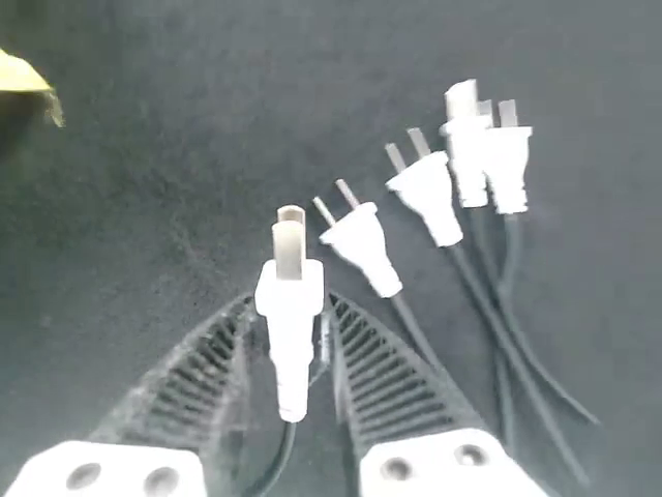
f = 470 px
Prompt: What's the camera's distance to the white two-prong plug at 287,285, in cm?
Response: Close to 11.0cm.

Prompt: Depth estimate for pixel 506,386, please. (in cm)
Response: Somewhere near 21.4cm.

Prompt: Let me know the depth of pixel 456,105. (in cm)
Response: 20.5cm.

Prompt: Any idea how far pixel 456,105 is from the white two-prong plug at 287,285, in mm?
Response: It comes to 135mm.

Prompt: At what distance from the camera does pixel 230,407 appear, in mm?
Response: It's 89mm away.

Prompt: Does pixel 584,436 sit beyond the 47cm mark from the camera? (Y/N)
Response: N

